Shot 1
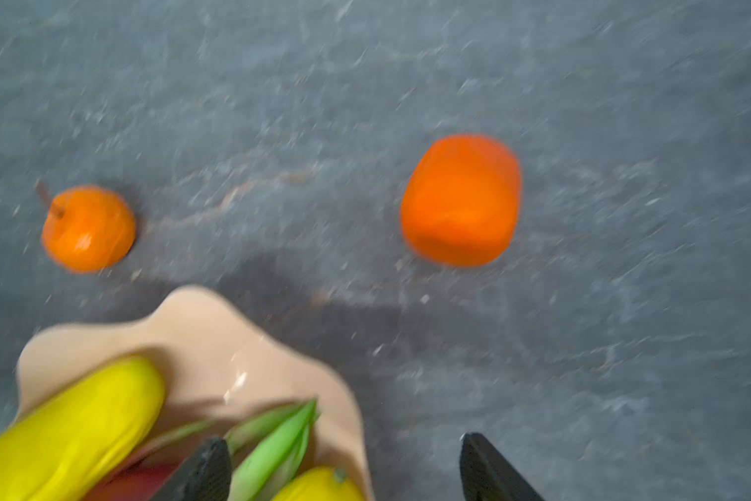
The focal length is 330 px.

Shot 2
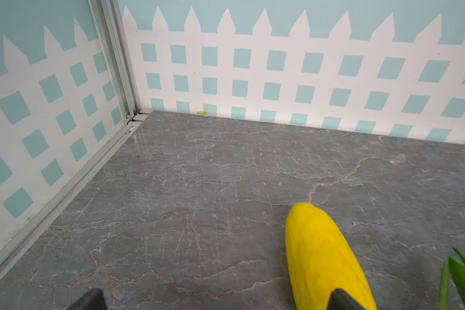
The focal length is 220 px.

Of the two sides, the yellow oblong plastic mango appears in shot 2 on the right.
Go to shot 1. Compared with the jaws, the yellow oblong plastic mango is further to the left in the image.
